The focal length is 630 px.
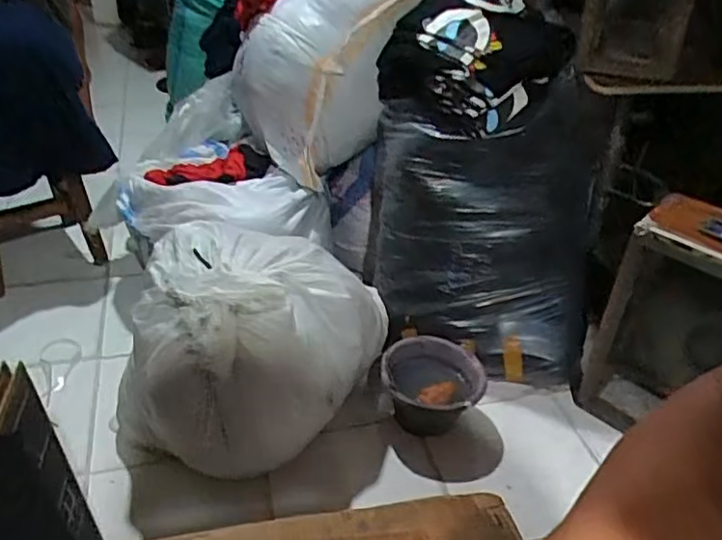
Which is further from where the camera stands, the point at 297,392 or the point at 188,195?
the point at 188,195

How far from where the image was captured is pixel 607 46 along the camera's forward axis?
1.657m

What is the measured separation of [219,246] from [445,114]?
65.3 centimetres

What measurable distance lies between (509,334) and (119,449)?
1.054m

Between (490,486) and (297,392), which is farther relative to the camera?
(490,486)

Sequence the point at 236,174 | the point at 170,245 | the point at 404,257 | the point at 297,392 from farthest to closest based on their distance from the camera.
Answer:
the point at 236,174, the point at 404,257, the point at 170,245, the point at 297,392

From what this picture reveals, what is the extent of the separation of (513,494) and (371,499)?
1.167ft

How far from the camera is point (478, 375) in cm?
162.4

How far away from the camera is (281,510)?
56.73 inches

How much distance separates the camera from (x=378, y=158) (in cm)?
199.4

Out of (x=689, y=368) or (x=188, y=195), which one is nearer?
(x=689, y=368)

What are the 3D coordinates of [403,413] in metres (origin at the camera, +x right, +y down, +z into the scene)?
(0.115, 0.385, 1.682)

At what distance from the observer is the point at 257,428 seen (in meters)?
1.316

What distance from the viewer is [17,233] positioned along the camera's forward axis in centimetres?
234.7

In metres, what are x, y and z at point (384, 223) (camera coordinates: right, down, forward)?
(0.066, -0.130, 1.740)

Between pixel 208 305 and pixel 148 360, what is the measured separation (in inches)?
10.29

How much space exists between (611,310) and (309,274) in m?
0.763

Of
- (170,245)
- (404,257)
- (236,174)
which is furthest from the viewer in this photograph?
(236,174)

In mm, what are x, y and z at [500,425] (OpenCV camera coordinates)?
(367, 410, 1648)

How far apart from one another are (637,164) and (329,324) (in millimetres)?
1131

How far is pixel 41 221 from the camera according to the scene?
93.49 inches

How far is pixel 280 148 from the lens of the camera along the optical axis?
1.922m

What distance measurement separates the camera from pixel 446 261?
1.731m
